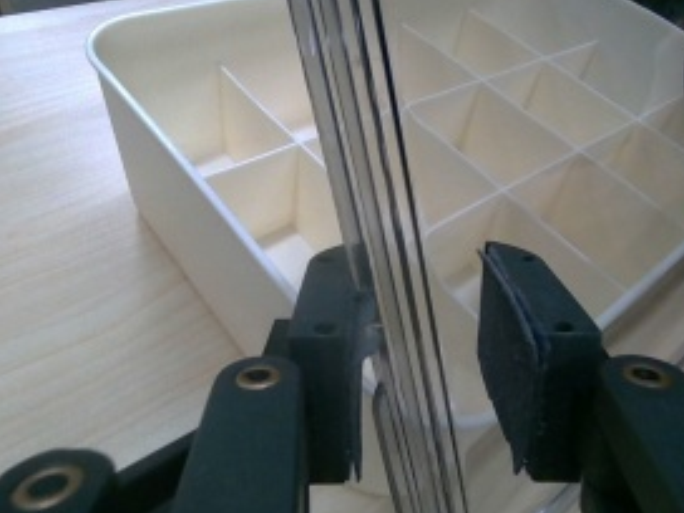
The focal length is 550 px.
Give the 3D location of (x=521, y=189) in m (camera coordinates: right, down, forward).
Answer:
(0.077, -0.029, 0.231)

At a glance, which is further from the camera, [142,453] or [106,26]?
[106,26]

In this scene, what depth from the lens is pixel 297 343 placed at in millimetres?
78

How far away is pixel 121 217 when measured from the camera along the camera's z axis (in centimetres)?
24.8

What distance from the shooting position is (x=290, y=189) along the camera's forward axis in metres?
0.236

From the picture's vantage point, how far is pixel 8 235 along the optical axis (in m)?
0.233

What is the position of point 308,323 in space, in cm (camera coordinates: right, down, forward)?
(-0.5, 1.0, 8.2)

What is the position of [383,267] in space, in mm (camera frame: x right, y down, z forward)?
(7, 2, 85)

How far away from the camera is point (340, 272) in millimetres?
97

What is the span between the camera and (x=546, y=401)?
0.076 m

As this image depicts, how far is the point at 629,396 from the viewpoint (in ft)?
0.215

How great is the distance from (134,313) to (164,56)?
10.7cm

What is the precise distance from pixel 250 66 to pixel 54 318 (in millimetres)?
140

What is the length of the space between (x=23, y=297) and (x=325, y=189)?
0.124 m

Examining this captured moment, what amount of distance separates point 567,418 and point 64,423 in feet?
0.557

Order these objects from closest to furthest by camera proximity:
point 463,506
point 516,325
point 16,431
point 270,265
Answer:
1. point 516,325
2. point 463,506
3. point 270,265
4. point 16,431

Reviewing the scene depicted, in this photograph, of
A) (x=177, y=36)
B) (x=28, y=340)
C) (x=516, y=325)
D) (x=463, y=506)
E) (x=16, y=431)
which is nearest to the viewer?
(x=516, y=325)

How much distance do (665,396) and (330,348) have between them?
44 millimetres

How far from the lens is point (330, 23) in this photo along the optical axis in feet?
0.235

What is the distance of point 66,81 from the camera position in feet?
0.997

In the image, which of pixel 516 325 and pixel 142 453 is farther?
pixel 142 453

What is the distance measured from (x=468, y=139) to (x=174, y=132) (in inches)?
5.85

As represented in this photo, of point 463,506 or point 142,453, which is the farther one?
point 142,453
